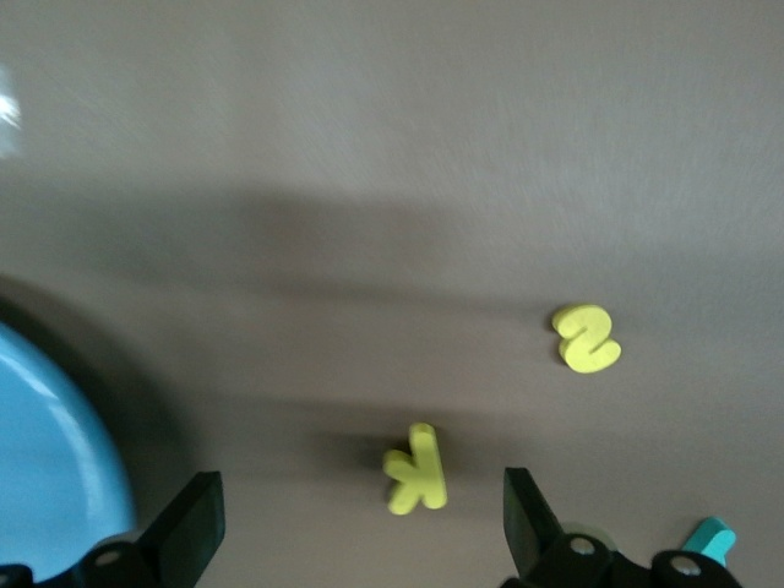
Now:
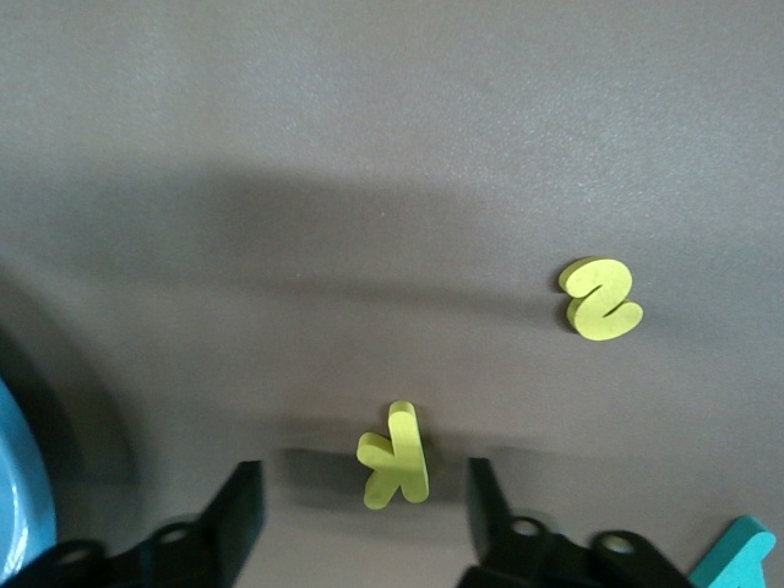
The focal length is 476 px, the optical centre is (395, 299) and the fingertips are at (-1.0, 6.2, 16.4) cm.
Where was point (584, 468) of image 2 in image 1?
[576, 478]
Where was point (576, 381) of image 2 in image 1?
[567, 405]
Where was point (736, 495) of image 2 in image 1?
[703, 500]
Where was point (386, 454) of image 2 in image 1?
[410, 468]
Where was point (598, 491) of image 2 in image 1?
[588, 497]
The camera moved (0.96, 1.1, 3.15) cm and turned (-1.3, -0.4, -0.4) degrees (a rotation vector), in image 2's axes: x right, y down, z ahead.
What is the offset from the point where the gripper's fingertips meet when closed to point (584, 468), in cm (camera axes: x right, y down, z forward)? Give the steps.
Same point in image 1: (576, 478)
Lens distortion: small
Corrected for the turn = (576, 478) rotated by (1.3, 0.4, 0.4) degrees = (577, 467)
Parallax in x = 577 - 584 = -7 px, too small to triangulate
Depth ~ 16.0 cm
Right of the camera = (x - centre x) * depth / focal length = (584 - 395) * 16.0 / 476 = 6.4 cm
Down from the camera = (y - centre y) * depth / focal length = (468 - 299) * 16.0 / 476 = 5.7 cm
From the fingertips = (right, down, depth) - fingertips = (6.4, 5.7, 16.0) - (-1.0, 6.2, 16.4) = (7.4, -0.5, -0.4) cm
Between the fingers? no
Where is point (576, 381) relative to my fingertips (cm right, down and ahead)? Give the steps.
Same point in image 1: (567, 405)
Lens distortion: small
Corrected for the turn = (567, 405) rotated by (1.3, 0.4, 0.4) degrees = (569, 395)
Parallax in y = 395 - 381 = 14 px
Pixels from centre = 395 - 299 = 96 px
Depth = (focal length * move down - pixels from centre * move ahead) / parallax = (476 * 1.1 - 96 * 3.15) / 14 = (523.6 - 302.4) / 14 = 221.2 / 14 = 15.8 cm
Right of the camera = (x - centre x) * depth / focal length = (576 - 395) * 15.8 / 476 = 6.0 cm
Down from the camera = (y - centre y) * depth / focal length = (381 - 299) * 15.8 / 476 = 2.7 cm
From the fingertips = (right, down, depth) - fingertips = (6.0, 2.7, 15.8) - (-1.0, 6.2, 16.4) = (7.0, -3.5, -0.6) cm
Between the fingers? no
